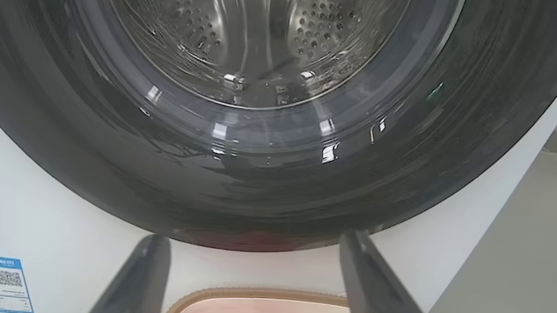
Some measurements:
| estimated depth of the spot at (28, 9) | 32.6 cm |
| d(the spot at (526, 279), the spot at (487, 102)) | 64.9 cm |
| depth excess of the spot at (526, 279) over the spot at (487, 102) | 49.0 cm |
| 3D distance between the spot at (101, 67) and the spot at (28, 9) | 7.1 cm |
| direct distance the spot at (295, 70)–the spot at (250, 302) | 28.0 cm |
